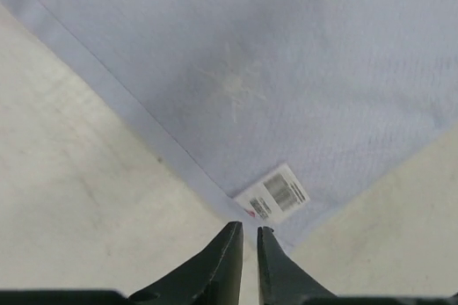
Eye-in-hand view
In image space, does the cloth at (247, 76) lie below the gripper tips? no
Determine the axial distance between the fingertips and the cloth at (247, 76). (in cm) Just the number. 9.8
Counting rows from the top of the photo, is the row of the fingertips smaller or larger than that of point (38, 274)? smaller
